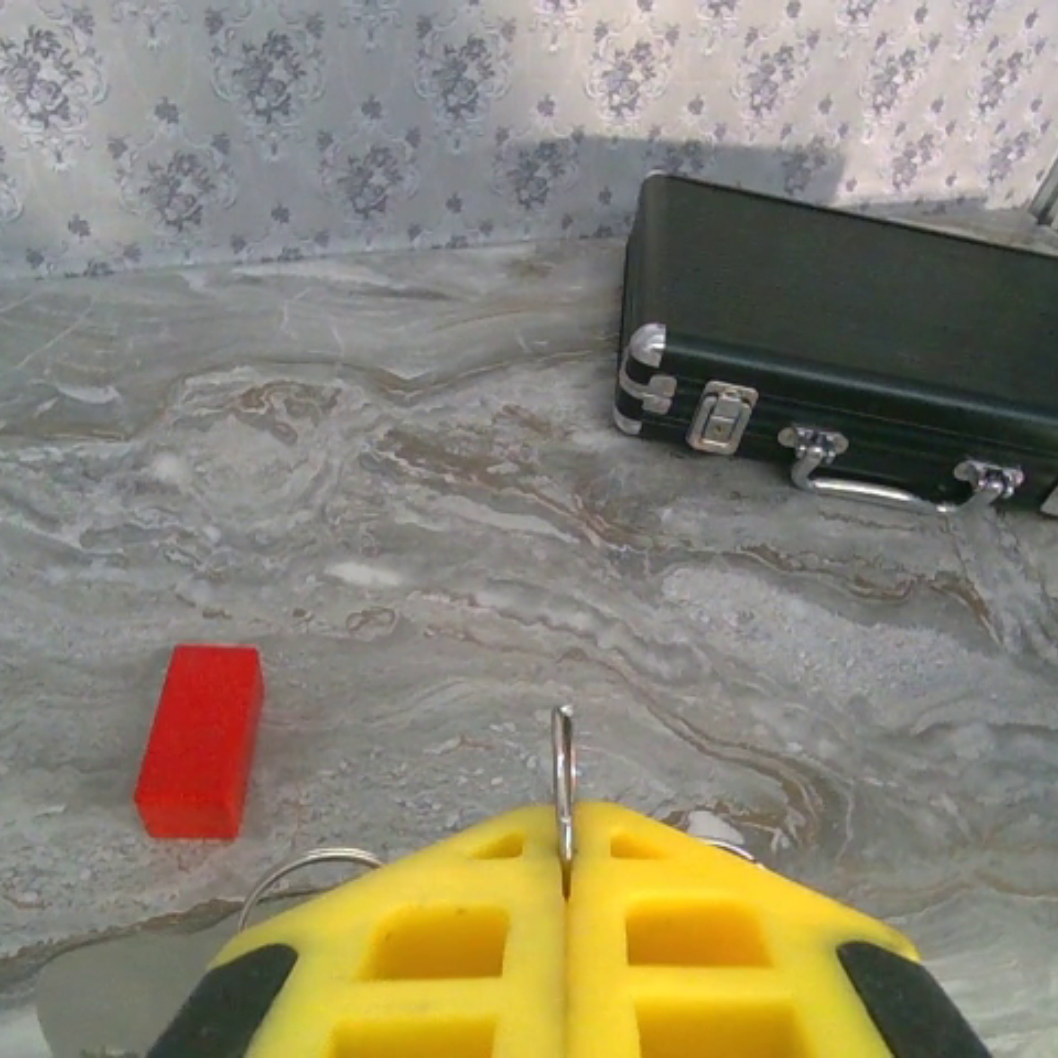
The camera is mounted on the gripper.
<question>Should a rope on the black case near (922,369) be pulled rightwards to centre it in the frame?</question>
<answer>no</answer>
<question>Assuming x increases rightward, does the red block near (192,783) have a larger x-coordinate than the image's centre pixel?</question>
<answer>no</answer>
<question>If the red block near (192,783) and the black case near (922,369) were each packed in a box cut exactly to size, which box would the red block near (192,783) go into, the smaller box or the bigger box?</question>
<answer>the smaller box</answer>
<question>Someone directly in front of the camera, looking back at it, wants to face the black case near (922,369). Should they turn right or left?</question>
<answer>left</answer>
